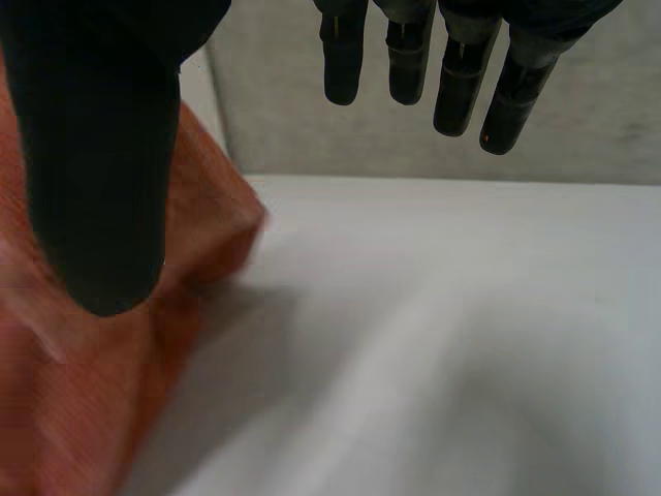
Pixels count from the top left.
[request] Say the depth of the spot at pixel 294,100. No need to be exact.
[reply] 0.81 metres.
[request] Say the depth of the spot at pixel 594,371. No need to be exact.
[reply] 0.26 metres.
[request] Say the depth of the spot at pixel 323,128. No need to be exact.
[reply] 0.80 metres.
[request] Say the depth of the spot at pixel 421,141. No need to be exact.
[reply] 0.70 metres.
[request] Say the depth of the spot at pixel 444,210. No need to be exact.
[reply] 0.56 metres.
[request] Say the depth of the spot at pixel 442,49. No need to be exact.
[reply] 0.62 metres.
